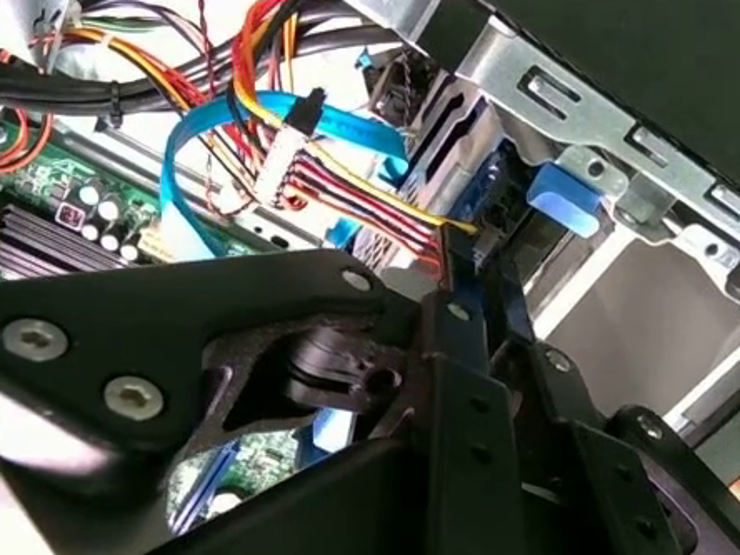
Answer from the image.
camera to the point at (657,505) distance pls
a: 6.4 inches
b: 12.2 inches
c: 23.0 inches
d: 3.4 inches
d
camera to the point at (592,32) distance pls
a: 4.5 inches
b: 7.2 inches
a
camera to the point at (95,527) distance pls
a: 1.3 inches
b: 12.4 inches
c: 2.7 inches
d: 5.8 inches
c
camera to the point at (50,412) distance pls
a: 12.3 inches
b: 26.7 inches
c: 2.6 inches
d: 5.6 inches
c
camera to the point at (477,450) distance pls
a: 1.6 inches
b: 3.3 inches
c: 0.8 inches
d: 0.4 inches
b
